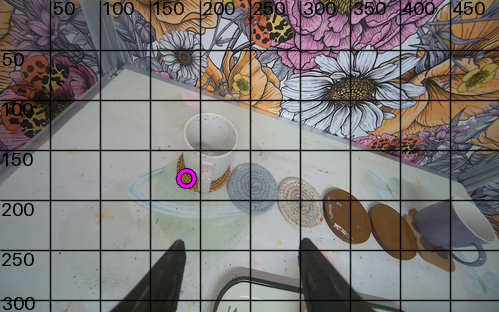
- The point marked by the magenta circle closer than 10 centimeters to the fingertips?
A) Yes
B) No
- B) No
